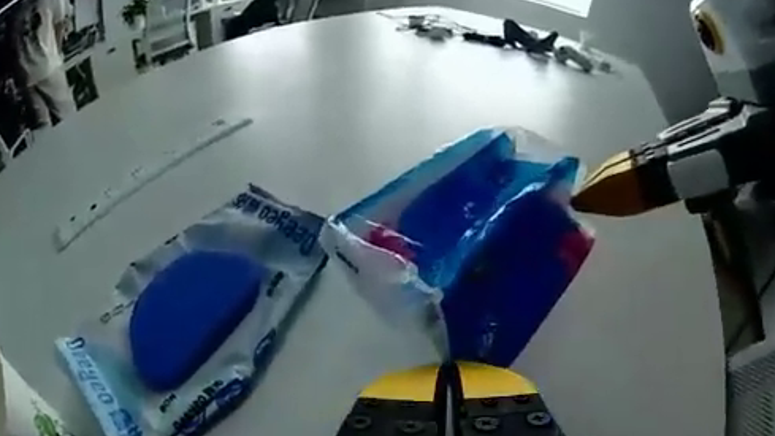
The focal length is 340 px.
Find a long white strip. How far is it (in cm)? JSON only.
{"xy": [219, 130], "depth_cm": 34.3}
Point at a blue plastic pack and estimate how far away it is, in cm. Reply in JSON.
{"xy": [469, 246], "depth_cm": 14.6}
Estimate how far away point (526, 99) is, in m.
0.537
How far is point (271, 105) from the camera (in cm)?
40.5
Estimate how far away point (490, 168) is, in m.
0.193
